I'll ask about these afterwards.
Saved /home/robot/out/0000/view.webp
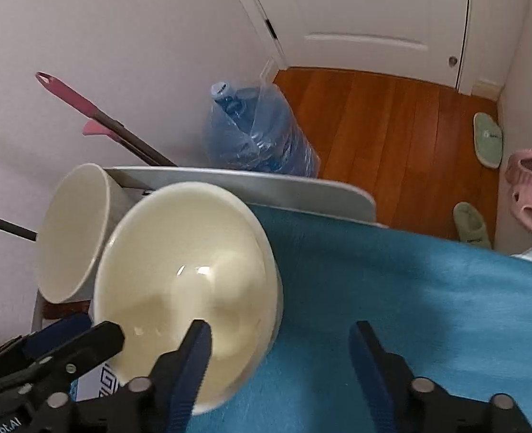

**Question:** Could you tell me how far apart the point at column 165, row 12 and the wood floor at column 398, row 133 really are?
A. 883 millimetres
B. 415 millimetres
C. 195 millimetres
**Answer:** A

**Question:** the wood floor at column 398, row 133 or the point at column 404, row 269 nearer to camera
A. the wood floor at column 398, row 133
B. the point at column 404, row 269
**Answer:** B

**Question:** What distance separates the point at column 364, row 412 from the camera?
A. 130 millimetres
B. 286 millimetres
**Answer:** A

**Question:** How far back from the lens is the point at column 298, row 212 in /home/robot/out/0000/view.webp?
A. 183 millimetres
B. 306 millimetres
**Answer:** A

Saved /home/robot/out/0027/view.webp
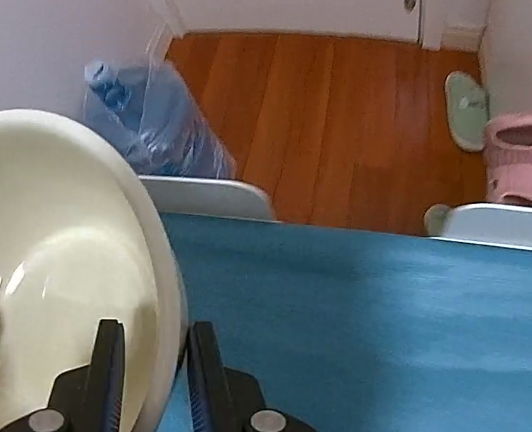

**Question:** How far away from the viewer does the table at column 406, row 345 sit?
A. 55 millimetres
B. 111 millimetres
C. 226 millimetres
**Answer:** C

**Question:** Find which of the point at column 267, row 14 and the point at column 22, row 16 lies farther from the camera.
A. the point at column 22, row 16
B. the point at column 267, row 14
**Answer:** B

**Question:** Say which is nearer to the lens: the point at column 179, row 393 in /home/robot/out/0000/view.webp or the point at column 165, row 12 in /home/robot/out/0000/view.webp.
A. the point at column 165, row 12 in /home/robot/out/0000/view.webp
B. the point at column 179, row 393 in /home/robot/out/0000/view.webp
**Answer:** B

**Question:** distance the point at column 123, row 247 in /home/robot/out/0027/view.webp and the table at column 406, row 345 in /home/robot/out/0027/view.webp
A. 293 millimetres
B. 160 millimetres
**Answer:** B

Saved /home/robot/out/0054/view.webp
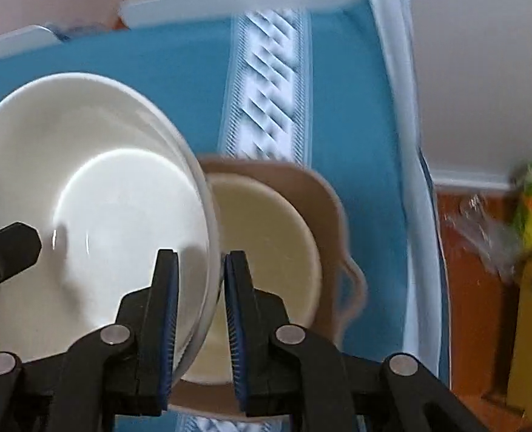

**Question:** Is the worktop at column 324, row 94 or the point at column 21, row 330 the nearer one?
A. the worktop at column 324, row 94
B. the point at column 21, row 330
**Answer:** B

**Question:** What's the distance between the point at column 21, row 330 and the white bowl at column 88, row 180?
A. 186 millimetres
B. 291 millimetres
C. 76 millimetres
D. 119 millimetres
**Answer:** C

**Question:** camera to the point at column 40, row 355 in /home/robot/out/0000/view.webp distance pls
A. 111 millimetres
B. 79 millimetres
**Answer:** A

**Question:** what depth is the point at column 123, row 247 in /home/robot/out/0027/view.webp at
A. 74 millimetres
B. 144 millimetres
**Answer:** B

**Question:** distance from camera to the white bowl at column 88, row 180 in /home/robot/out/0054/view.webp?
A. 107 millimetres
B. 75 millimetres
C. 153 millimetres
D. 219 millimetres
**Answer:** C

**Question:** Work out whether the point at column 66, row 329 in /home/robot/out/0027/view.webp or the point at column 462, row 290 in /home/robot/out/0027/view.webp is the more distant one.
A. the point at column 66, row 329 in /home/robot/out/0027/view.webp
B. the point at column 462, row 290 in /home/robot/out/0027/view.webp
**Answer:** B

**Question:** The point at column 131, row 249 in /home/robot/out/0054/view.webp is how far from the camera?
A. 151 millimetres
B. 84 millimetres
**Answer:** A

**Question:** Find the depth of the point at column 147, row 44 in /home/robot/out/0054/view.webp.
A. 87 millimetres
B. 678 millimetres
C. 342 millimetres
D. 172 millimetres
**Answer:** C

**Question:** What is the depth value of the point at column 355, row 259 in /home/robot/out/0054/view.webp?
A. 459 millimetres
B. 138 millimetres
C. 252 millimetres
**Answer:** C

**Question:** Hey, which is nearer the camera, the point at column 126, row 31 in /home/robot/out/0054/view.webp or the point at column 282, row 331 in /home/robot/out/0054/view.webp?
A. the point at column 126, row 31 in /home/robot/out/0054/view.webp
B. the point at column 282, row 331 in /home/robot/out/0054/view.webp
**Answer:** B

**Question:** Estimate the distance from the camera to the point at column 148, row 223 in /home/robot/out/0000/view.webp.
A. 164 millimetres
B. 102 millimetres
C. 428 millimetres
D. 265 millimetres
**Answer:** A

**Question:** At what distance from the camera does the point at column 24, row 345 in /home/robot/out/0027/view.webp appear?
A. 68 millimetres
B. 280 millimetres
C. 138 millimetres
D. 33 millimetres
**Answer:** C

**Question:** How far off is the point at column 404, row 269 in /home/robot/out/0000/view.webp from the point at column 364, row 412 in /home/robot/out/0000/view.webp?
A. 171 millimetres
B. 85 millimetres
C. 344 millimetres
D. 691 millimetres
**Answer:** B

